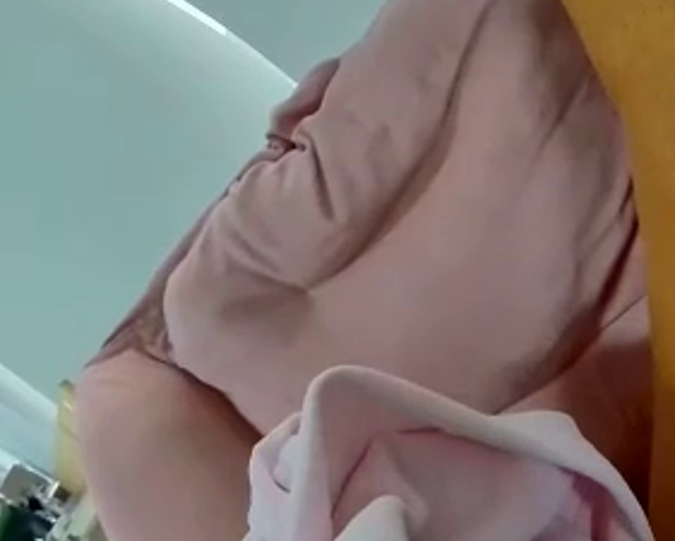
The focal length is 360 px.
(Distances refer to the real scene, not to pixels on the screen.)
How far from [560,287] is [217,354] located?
0.222 metres

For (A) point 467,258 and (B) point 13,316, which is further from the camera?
(B) point 13,316

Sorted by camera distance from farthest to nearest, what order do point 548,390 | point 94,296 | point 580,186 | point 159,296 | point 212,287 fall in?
point 94,296 > point 159,296 > point 212,287 > point 548,390 > point 580,186

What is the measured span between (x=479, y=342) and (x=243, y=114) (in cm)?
51.2

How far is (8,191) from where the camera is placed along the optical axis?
722 millimetres

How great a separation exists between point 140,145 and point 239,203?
19.98 inches

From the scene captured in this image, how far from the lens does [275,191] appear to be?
22.7cm

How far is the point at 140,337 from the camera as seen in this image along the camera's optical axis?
30.3 centimetres

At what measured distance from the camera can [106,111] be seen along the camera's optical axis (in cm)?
58.9

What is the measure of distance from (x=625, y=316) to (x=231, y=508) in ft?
0.925

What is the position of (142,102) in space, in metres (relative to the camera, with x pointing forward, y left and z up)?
(0.575, 0.313, 0.300)

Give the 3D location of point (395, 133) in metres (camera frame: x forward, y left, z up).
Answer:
(0.196, -0.030, 0.072)

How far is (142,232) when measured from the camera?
2.408 feet

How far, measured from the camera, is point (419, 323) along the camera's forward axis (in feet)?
0.672

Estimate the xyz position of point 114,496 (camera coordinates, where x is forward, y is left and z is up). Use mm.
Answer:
(218, 179, -170)

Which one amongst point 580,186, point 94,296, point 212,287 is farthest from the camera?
point 94,296

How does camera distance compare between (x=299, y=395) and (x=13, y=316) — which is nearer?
(x=299, y=395)

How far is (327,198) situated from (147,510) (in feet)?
0.822

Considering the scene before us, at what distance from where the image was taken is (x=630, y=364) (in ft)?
0.592

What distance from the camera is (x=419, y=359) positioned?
20.8 centimetres

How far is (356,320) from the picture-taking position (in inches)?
8.52

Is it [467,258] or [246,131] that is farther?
[246,131]

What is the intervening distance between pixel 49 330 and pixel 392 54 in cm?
132.9
